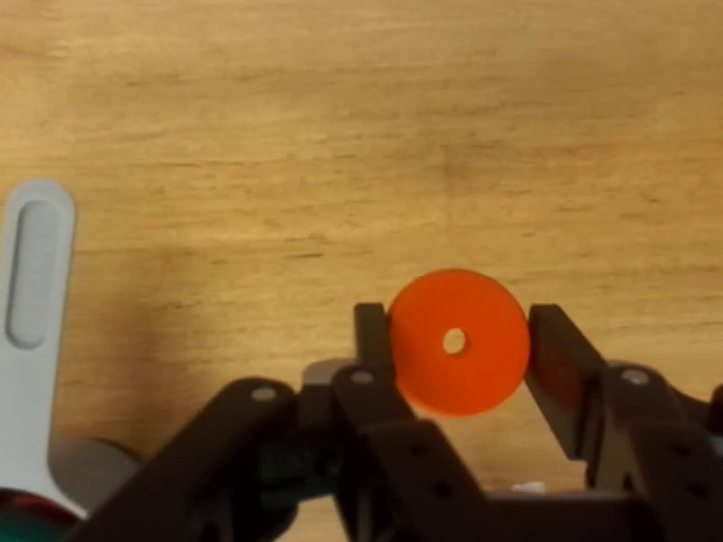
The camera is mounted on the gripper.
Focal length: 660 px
What's the range from the camera to the spot at pixel [621, 503], in cm? Roughly 9.6 cm
How far off is the spot at pixel [29, 419] from whoever took this picture, in cm? Roughly 17.8 cm
Distance between the spot at pixel [29, 419] and the spot at pixel [438, 170] please
[cm] Roughly 15.2 cm
Which has the larger distance to the camera, the spot at pixel [636, 439] or the spot at pixel [717, 55]? The spot at pixel [717, 55]
Tell me the distance from the viewpoint to the spot at pixel [438, 170]. [cm] Roughly 23.5 cm
Range to the spot at pixel [258, 446], in cm? Roughly 10.6 cm
